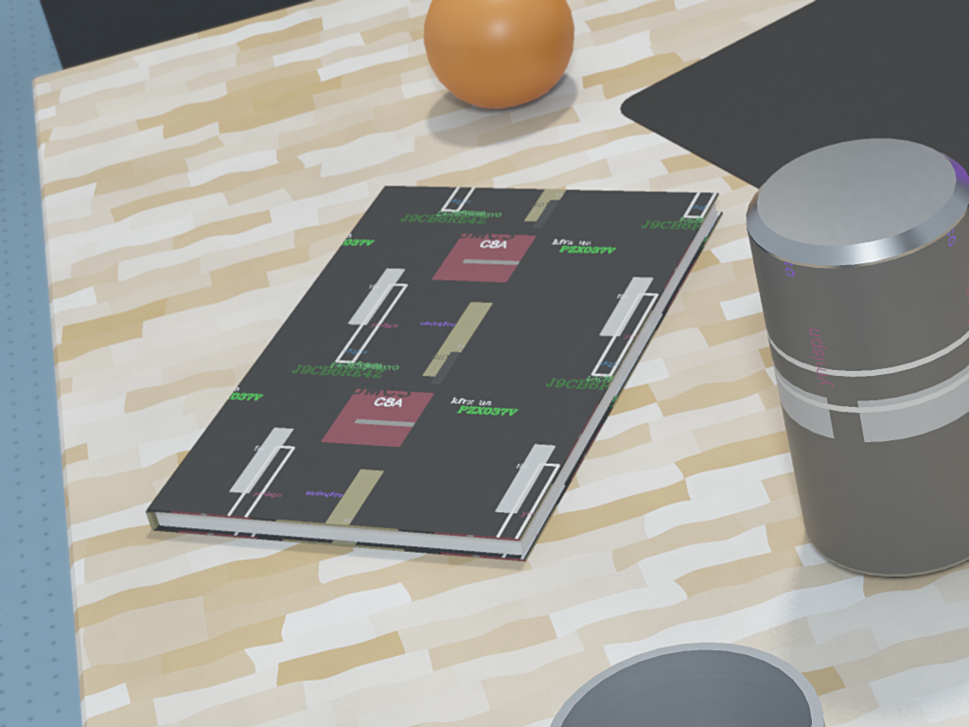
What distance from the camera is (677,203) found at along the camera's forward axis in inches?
41.64

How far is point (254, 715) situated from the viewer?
879mm

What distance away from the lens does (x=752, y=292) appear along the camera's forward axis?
3.330 ft

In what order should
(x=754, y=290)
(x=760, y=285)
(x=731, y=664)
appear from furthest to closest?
(x=754, y=290), (x=760, y=285), (x=731, y=664)

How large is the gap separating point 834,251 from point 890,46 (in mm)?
358

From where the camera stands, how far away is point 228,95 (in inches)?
48.54

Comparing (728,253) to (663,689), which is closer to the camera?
(663,689)

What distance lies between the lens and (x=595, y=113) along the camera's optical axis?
1149 millimetres

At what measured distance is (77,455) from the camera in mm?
1023

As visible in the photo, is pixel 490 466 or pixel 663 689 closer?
pixel 663 689

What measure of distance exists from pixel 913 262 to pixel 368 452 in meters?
0.240

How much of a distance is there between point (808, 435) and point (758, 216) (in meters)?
0.071

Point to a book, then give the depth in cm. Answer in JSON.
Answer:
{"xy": [443, 372], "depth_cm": 99.8}

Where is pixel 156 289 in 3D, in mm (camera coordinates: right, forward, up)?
(-128, 1108, 29)

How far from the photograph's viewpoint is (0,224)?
108.38 inches

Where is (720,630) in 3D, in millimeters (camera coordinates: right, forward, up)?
(72, 864, -82)

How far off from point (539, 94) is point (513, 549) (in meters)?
0.294

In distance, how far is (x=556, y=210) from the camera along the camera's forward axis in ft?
3.519
